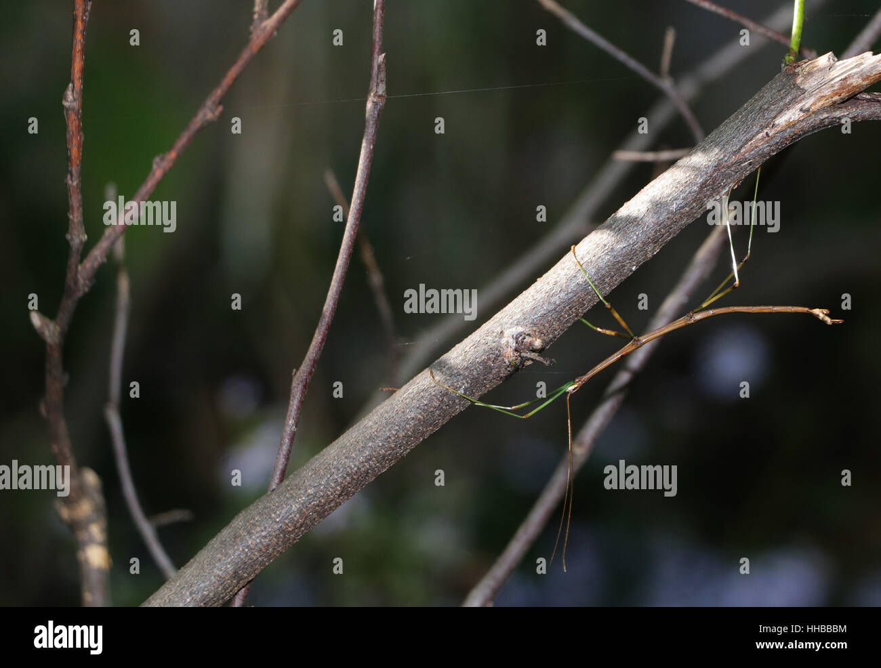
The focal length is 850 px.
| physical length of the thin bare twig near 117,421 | 13.0 centimeters |
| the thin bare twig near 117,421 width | 0.5 centimeters |
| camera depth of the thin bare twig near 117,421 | 28.7 centimeters |
